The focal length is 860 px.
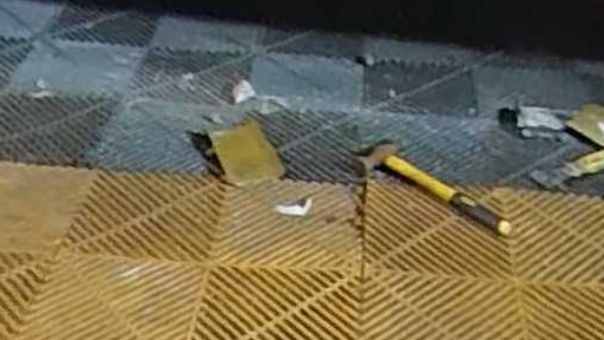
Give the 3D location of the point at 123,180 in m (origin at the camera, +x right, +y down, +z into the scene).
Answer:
(-0.258, 0.015, 1.257)

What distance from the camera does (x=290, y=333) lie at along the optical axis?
102.2 centimetres

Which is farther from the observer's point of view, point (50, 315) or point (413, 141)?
point (413, 141)

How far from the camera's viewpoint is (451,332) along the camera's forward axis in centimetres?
102.3

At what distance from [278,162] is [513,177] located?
0.356m

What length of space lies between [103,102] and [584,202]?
0.763 metres

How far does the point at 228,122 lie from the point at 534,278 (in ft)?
1.793

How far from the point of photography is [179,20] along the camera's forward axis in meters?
1.600

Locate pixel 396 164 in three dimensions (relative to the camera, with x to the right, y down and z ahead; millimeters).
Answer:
(140, -8, 1264)

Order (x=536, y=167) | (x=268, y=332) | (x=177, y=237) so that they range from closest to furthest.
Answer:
(x=268, y=332)
(x=177, y=237)
(x=536, y=167)

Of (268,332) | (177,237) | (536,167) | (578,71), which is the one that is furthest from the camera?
(578,71)

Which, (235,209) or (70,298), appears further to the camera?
(235,209)

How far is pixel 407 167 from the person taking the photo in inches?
49.43

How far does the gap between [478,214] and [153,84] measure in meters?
0.597

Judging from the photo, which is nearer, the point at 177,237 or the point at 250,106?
the point at 177,237

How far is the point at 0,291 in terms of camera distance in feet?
3.472

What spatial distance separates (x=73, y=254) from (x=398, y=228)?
428 millimetres

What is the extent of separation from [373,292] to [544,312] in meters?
0.214

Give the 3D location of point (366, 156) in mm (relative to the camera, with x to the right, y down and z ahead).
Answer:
(97, -20, 1287)

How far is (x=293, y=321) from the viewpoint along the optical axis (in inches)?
40.58

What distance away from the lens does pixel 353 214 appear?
1.189 meters

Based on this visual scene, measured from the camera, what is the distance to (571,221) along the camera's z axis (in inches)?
46.73

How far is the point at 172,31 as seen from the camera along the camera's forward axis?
159.6cm
